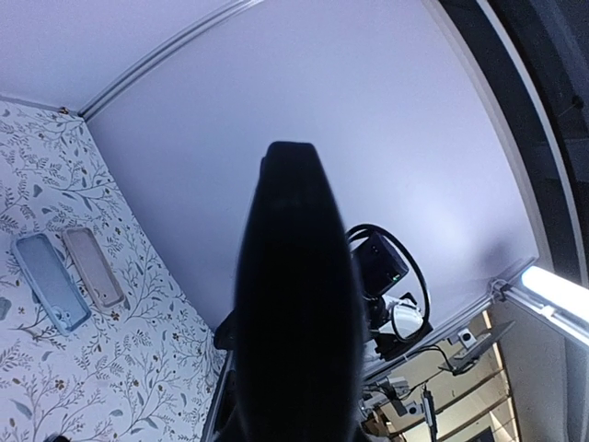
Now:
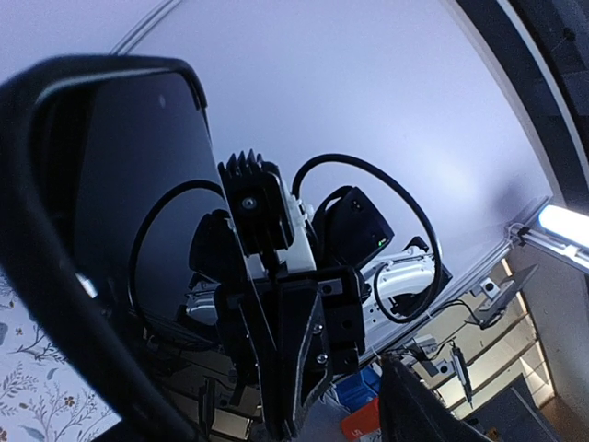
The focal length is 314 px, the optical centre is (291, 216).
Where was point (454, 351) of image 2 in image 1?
[424, 394]
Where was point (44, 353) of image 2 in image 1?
[42, 335]
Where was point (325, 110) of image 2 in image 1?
[336, 150]
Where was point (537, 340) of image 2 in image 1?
[509, 396]
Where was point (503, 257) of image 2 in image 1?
[484, 310]
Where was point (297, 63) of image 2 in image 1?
[317, 102]
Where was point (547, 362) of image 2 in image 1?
[516, 419]
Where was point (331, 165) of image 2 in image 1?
hidden
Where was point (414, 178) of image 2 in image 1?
[409, 225]
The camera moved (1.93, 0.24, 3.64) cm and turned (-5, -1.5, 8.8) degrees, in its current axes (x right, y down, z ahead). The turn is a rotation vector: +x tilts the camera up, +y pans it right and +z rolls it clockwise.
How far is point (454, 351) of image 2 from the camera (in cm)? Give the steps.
Match in image 1: (424, 394)
Lens distortion: too large to triangulate
Depth ≈ 70.7 cm
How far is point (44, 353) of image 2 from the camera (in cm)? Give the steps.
Match in image 1: (42, 335)
Lens distortion: too large to triangulate
Depth ≈ 27.4 cm
